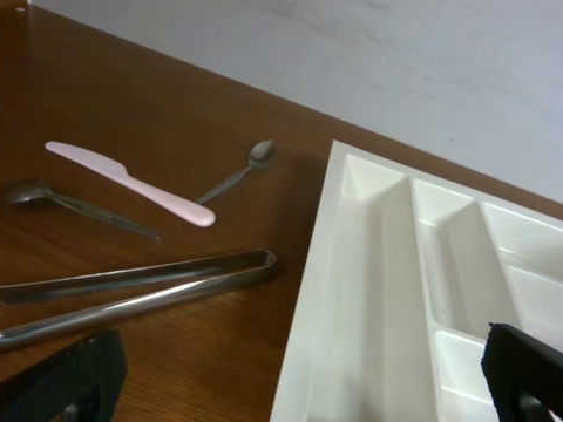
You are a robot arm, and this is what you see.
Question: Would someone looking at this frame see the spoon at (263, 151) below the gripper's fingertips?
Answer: No

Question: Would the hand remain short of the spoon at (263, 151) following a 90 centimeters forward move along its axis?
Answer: No

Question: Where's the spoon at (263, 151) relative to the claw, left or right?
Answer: Left

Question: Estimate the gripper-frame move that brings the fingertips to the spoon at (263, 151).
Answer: Left: 5.4 centimeters; down: 6.6 centimeters; forward: 37.7 centimeters

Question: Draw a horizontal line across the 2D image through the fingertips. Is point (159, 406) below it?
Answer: Yes

